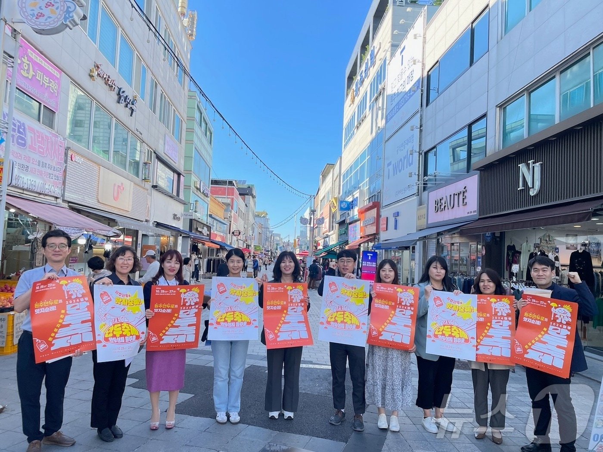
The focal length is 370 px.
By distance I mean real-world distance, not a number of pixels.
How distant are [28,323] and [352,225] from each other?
29.6 meters

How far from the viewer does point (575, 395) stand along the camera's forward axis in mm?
5434

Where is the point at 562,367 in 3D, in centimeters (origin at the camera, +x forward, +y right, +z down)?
(336, 238, 130)

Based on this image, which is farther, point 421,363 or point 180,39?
point 180,39

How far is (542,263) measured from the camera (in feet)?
11.9

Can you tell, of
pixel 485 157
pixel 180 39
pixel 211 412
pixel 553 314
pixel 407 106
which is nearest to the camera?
pixel 553 314

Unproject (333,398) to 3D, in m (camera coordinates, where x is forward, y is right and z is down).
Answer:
(4.14, 0.36, 1.95)

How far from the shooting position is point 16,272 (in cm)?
886

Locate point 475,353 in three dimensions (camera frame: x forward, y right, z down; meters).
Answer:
(3.80, 1.80, 1.32)

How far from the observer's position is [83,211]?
11570 millimetres

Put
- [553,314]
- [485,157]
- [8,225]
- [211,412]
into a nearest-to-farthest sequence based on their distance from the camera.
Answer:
[553,314], [211,412], [8,225], [485,157]

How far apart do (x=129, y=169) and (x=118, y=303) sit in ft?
46.1

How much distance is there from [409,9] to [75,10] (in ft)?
71.4

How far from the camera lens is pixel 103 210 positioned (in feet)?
43.3

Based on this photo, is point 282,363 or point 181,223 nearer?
point 282,363

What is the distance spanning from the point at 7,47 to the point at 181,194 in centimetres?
1815

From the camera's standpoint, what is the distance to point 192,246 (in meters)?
27.0

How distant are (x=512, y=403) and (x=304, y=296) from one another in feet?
10.8

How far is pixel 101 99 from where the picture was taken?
41.6 ft

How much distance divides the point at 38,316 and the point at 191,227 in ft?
88.9

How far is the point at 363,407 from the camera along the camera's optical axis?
3938 mm

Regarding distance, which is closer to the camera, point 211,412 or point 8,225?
point 211,412

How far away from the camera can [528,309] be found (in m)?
3.71
